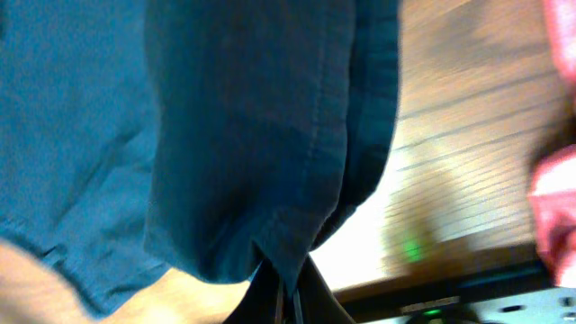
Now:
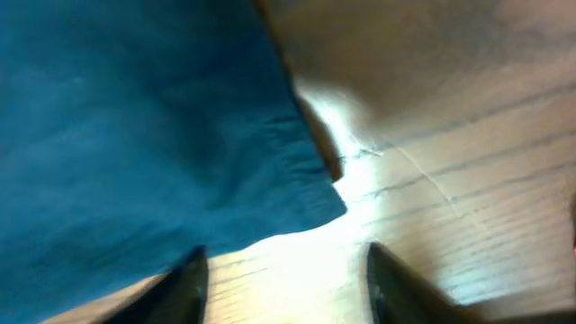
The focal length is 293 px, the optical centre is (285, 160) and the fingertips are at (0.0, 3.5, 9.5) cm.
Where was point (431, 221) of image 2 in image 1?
[432, 172]
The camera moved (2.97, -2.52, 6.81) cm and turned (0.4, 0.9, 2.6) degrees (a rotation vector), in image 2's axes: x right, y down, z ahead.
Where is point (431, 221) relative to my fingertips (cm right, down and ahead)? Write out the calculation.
In image 1: (432, 172)
Lens distortion: small
Corrected for the turn = (432, 172) rotated by (-0.4, -0.9, -2.6) degrees = (427, 167)
Disparity in y = 167 - 221 = -54 px
Pixels from centre = 167 - 160 = 7 px
Depth = (focal length · move down - pixels from centre · move ahead) / disparity = (293 · (-2.52) - 7 · 6.81) / (-54) = (-738.36 - 47.67) / (-54) = -786.03 / (-54) = 14.6 cm
Right of the camera = (x - centre x) · depth / focal length = (431 - 285) · 14.6 / 293 = 7.3 cm
Down from the camera = (y - centre y) · depth / focal length = (221 - 160) · 14.6 / 293 = 3.0 cm
Offset = (right, down, depth) - fingertips = (7.3, 3.0, 14.6) - (0.0, 3.5, 9.5) = (7.3, -0.5, 5.1) cm
Between the fingers? no
